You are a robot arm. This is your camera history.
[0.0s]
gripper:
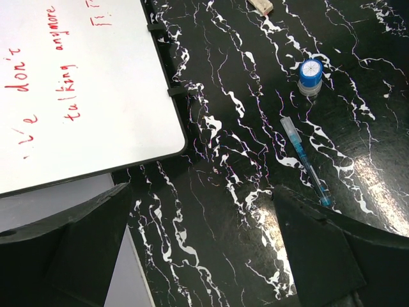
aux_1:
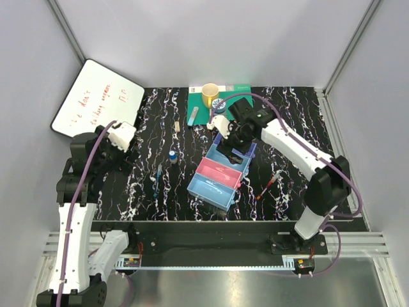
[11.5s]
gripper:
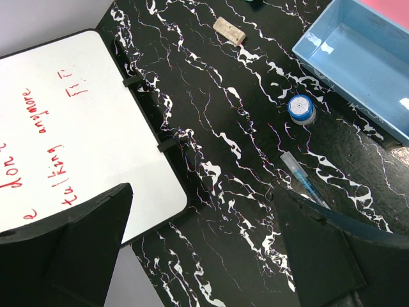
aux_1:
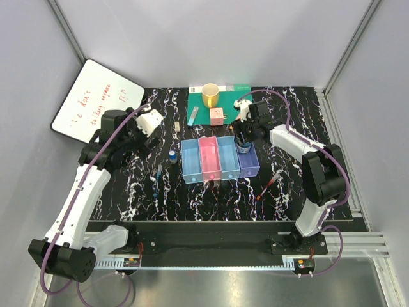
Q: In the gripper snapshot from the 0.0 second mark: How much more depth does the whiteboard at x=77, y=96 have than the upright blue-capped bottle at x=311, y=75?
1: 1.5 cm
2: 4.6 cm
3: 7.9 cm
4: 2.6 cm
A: 3
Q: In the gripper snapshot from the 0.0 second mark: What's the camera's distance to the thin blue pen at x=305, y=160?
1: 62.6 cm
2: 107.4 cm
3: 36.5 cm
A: 3
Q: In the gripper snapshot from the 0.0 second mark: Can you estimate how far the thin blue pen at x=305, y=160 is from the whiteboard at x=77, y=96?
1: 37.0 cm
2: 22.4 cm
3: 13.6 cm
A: 1
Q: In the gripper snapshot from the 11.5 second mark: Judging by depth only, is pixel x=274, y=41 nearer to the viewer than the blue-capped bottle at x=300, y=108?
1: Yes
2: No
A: 2
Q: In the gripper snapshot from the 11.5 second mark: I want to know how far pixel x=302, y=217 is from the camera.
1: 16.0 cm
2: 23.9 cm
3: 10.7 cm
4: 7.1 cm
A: 3
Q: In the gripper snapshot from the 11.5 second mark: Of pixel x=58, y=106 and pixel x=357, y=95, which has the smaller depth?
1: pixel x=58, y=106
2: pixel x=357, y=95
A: 2
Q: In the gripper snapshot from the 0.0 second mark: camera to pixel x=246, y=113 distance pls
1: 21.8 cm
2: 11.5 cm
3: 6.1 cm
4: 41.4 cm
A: 4
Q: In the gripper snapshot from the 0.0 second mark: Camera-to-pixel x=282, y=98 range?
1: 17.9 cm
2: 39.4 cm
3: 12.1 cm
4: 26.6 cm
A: 2
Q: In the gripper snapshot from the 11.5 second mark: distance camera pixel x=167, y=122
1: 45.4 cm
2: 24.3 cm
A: 1
